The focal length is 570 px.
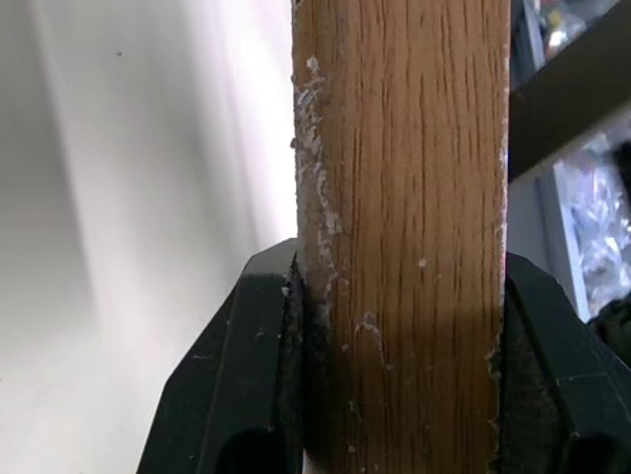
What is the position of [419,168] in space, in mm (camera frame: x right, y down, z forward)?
(13, -9, 71)

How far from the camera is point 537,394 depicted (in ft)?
0.208

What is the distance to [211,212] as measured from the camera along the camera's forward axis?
0.909 ft

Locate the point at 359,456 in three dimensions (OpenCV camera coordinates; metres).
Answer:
(0.006, 0.029, 0.075)

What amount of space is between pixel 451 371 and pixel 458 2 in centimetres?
4.7

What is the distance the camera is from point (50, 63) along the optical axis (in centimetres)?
17.9

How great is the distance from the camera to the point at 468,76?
7.0 cm

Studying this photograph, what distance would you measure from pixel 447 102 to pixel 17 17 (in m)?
0.151

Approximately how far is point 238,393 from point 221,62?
0.289m

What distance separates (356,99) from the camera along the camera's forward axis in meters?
0.070

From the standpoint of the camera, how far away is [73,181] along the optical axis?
0.593 feet

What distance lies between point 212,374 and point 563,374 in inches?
1.53

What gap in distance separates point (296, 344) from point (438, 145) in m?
0.031

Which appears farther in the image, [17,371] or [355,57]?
[17,371]

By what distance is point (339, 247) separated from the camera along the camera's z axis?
0.071 meters

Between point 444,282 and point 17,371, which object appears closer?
point 444,282

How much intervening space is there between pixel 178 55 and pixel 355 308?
232 millimetres

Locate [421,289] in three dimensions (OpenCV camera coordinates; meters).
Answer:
(0.013, 0.007, 0.071)

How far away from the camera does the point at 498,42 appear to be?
70 millimetres

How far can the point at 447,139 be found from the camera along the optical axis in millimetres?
70

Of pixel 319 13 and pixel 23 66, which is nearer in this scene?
pixel 319 13
